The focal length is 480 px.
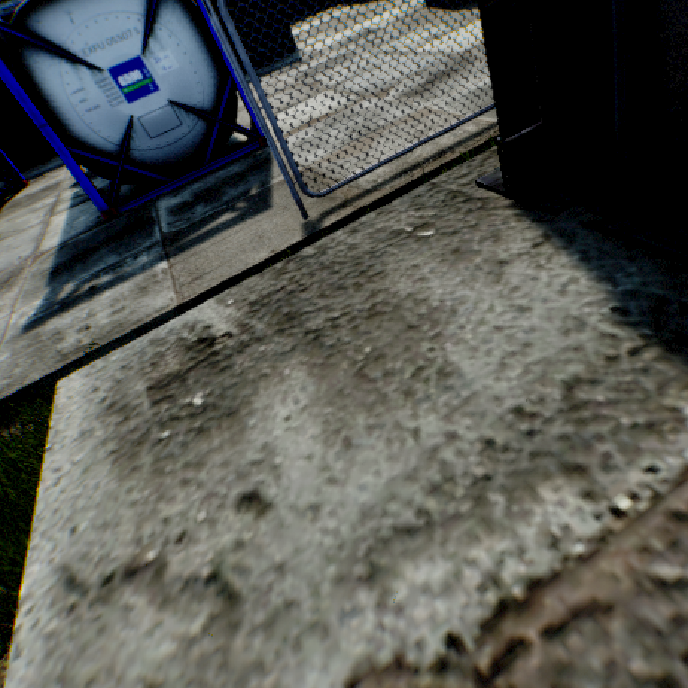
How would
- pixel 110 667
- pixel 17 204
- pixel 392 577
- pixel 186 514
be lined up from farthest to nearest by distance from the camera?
pixel 17 204 → pixel 186 514 → pixel 110 667 → pixel 392 577

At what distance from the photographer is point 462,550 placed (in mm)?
1528

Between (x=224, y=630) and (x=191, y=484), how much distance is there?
0.67m

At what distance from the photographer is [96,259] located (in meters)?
6.48

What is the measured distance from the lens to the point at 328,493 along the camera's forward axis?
1.87 metres

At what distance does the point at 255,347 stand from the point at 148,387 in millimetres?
658

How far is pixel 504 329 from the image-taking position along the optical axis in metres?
2.13

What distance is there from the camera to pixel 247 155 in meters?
7.85

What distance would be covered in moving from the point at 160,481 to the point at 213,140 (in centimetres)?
690

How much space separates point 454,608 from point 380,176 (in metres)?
4.67

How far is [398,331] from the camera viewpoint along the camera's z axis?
7.87ft

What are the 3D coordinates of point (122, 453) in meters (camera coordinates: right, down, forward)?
(-1.07, 0.52, 2.51)

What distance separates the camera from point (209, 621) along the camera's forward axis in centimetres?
170

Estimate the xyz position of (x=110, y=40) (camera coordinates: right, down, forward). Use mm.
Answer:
(-3243, -4277, 6644)

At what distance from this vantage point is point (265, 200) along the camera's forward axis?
235 inches

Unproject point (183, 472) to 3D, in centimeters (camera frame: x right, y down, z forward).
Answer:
(-70, 56, 225)

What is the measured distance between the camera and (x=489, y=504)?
160 cm

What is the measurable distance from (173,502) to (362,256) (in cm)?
175

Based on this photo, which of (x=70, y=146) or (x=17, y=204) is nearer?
(x=70, y=146)

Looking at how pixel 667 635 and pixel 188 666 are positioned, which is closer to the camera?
pixel 667 635

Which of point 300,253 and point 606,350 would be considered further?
point 300,253

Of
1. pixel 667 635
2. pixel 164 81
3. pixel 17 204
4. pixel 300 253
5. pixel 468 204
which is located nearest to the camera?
pixel 667 635

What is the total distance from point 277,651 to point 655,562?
1.12 metres
